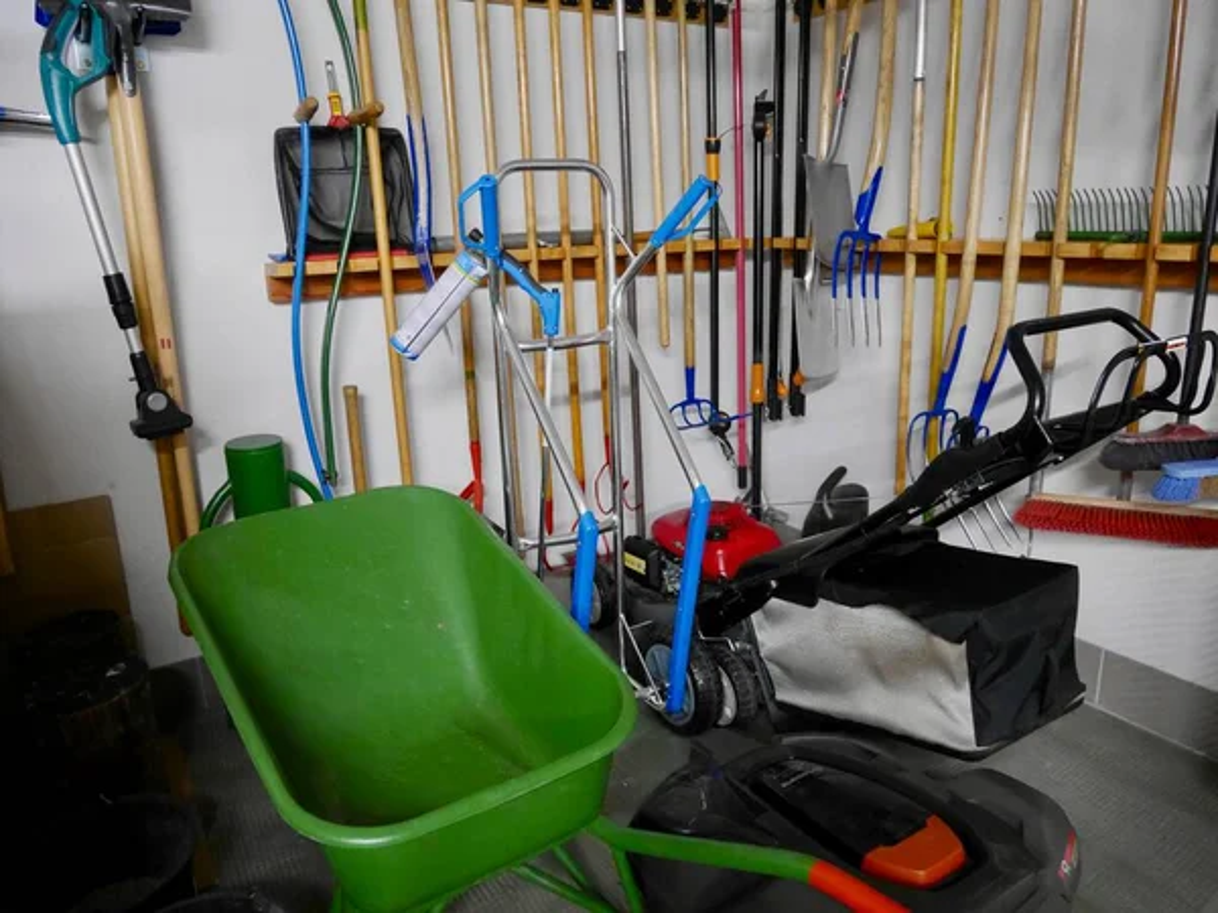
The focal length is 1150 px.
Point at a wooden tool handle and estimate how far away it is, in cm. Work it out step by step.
Position in the image: (384, 248)
Endpoints: (356, 1), (409, 483)
Size in the image = √((409 - 356)² + (483 - 1)²) = 485 px
Real size ≈ 115.6 cm
Depth = focal length × real size / size in the image = 1150 × 115.6 / 485 = 274.1 cm
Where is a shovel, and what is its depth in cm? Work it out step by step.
Position in the image: (827, 230)
Endpoints: (810, 388), (855, 31)
Size in the image = √((855 - 810)² + (388 - 31)²) = 360 px
Real size ≈ 97.5 cm
Depth = focal length × real size / size in the image = 1150 × 97.5 / 360 = 311.5 cm
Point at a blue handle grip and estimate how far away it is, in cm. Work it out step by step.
Position in the image: (687, 601)
Endpoints: (672, 715), (703, 485)
Size in the image = √((703 - 672)² + (715 - 485)²) = 232 px
Real size ≈ 45.4 cm
Depth = focal length × real size / size in the image = 1150 × 45.4 / 232 = 225.0 cm
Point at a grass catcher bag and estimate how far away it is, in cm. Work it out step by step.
Position in the image: (928, 646)
Endpoints: (758, 642), (1070, 646)
Size in the image = √((1070 - 758)² + (646 - 642)²) = 312 px
Real size ≈ 56.3 cm
Depth = focal length × real size / size in the image = 1150 × 56.3 / 312 = 207.5 cm
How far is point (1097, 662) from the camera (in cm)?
280.4
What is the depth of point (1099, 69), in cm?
262.6
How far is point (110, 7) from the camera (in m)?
2.339
